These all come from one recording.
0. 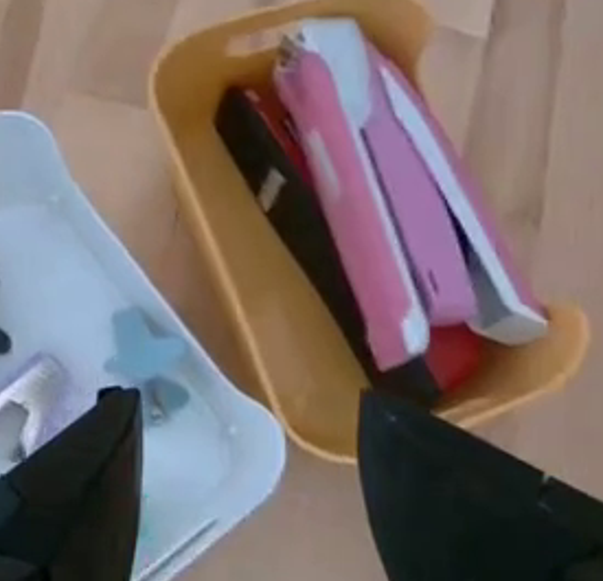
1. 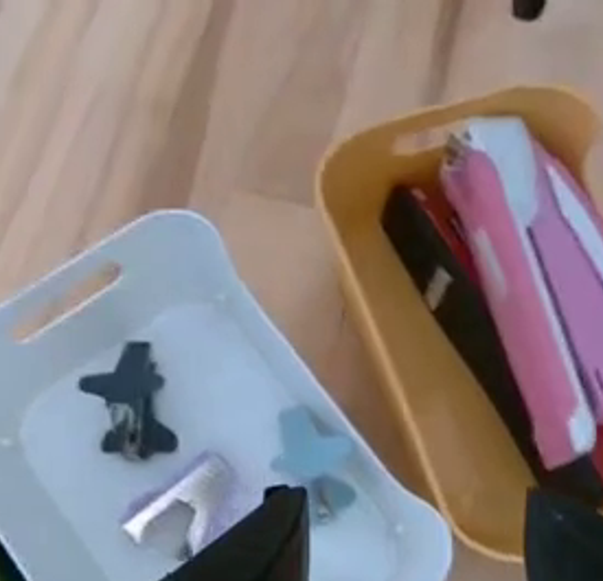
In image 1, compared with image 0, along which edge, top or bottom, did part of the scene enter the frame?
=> top
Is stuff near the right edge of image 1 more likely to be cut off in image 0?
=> no
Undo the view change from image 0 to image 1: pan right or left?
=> right
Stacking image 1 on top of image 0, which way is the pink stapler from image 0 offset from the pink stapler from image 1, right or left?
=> left
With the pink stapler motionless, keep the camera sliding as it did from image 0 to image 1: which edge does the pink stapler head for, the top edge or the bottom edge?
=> the bottom edge
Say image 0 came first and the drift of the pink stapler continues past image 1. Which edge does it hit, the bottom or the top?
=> the bottom
